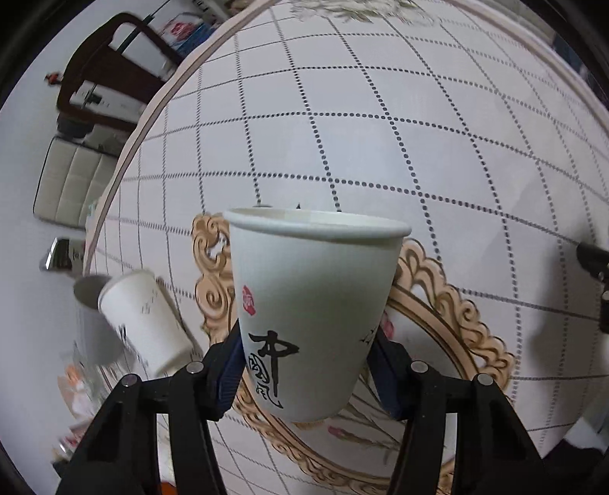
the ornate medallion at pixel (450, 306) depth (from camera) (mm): 146
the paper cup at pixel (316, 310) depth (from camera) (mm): 69
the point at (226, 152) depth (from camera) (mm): 221
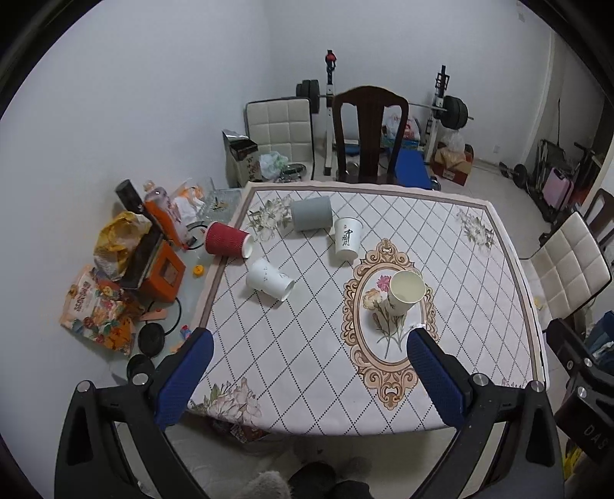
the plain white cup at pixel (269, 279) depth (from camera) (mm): 490
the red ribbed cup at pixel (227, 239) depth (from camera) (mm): 555
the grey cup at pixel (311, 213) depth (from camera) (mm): 587
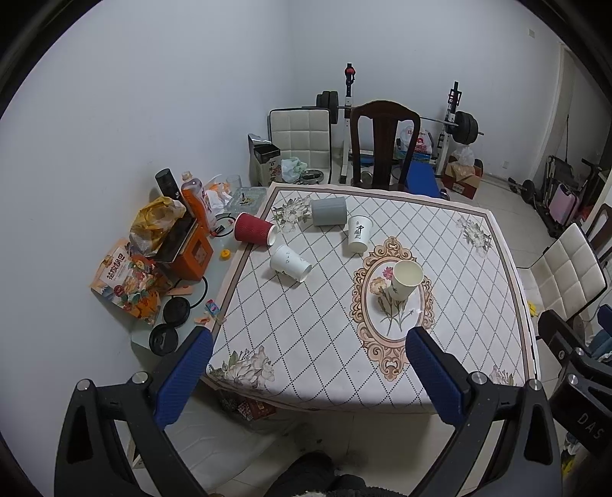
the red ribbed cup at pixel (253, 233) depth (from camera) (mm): 651
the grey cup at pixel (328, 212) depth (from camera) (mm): 677
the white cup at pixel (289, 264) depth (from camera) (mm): 576
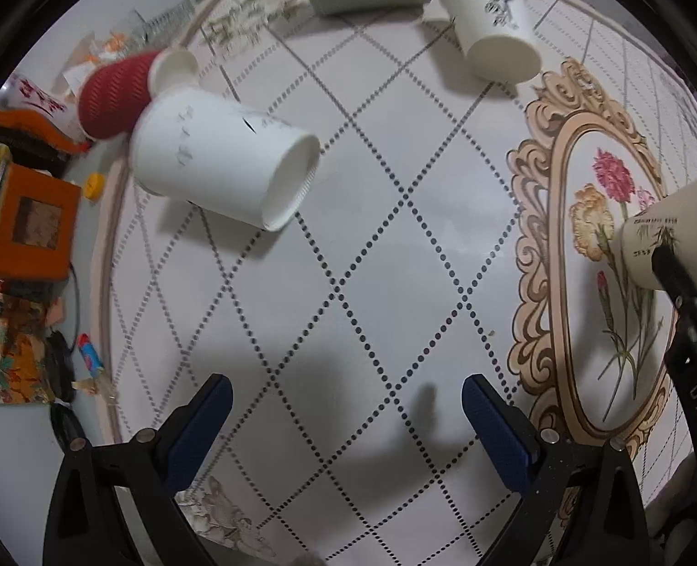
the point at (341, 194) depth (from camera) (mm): 154
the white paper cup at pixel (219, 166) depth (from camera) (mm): 107
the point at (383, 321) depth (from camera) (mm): 145
